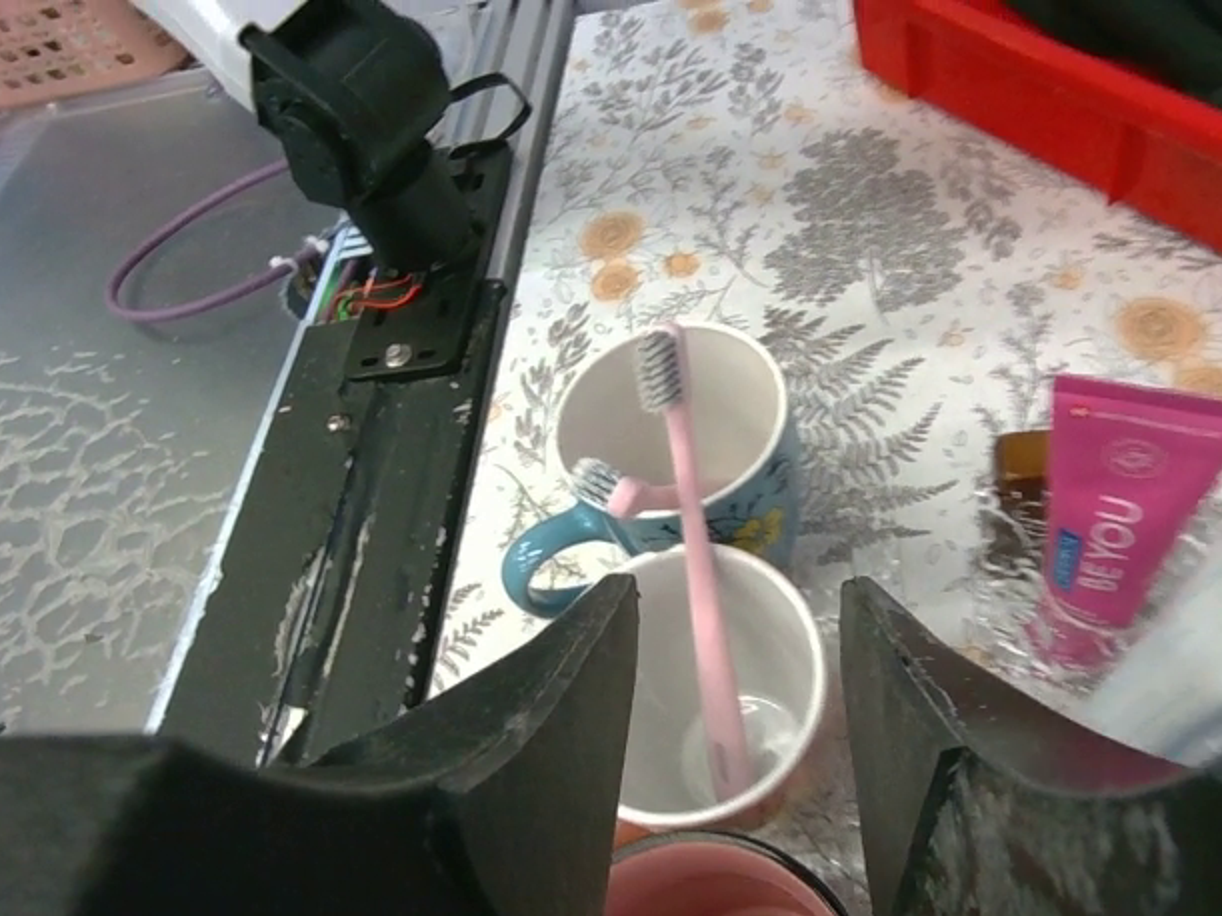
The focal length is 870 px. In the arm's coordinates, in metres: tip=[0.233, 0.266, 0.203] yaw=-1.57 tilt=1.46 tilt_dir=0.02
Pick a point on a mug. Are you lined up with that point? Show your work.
Mug: pixel (607, 429)
Spot straight below the gripper: (808, 754)
Gap right in the image ≈ -0.072 m
Gap up in the image ≈ 0.129 m
Image right, in the arm's axes = (cos(yaw), sin(yaw)) = (cos(-1.57), sin(-1.57)) = (0.001, -1.000)
Image up, in the arm's axes = (-sin(yaw), cos(yaw)) = (1.000, 0.001)
Move = gap right · image right + gap up · image up = -0.072 · (0.001, -1.000) + 0.129 · (1.000, 0.001) = (0.129, 0.072) m
Goal = tip + move = (0.233, 0.266) + (0.129, 0.072) = (0.362, 0.338) m
Length of the move = √(0.129² + 0.072²) = 0.148 m
Lined up (within 0.02 m)? 0.148 ≥ 0.02, so no
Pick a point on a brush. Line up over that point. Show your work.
Brush: pixel (661, 351)
Spot straight below the gripper: (808, 754)
Gap right in the image ≈ -0.026 m
Gap up in the image ≈ 0.084 m
Image right, in the arm's axes = (cos(yaw), sin(yaw)) = (cos(-1.57), sin(-1.57)) = (0.001, -1.000)
Image up, in the arm's axes = (-sin(yaw), cos(yaw)) = (1.000, 0.001)
Move = gap right · image right + gap up · image up = -0.026 · (0.001, -1.000) + 0.084 · (1.000, 0.001) = (0.084, 0.026) m
Goal = tip + move = (0.233, 0.266) + (0.084, 0.026) = (0.317, 0.292) m
Length of the move = √(0.084² + 0.026²) = 0.088 m
Lined up before moving (within 0.02 m)? 0.088 ≥ 0.02, so no
